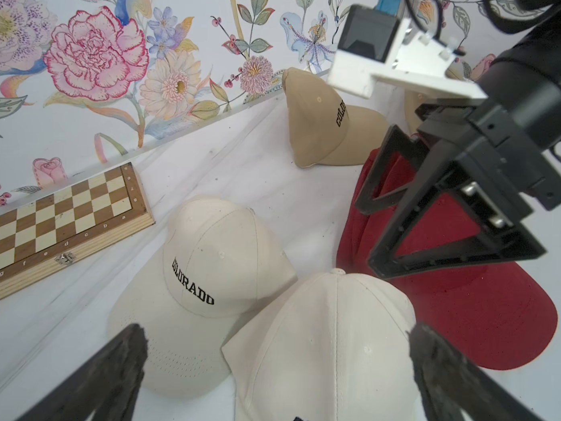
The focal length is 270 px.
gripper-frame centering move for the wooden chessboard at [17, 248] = Left: 355 mm / down: 147 mm.
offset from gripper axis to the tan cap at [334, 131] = Right: 97 mm / down: 44 mm.
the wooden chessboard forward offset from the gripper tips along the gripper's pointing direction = 228 mm.
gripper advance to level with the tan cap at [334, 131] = 397 mm.
